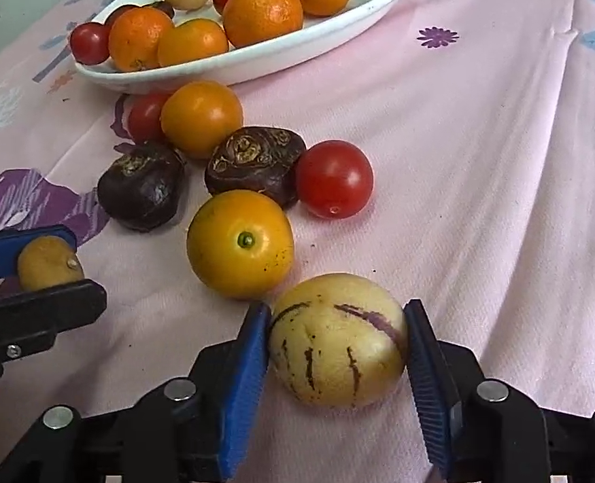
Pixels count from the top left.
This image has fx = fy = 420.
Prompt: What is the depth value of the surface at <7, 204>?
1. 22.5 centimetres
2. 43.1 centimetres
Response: 1

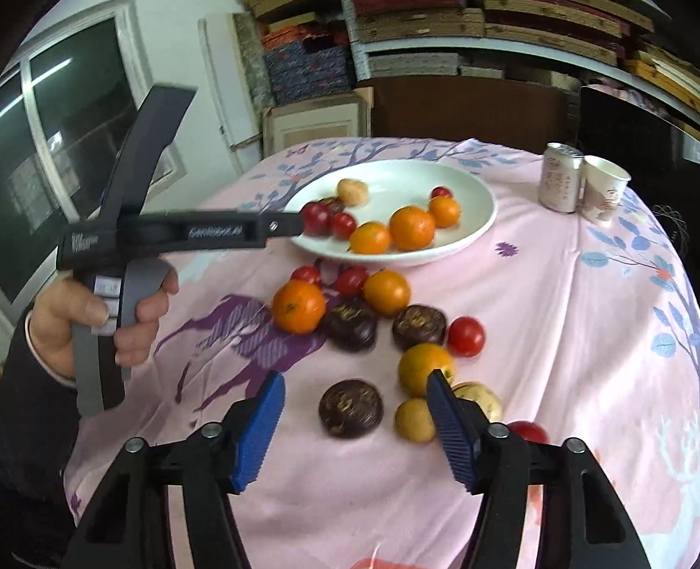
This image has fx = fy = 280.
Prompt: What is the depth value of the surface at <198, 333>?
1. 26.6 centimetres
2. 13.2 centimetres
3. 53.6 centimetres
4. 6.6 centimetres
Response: 1

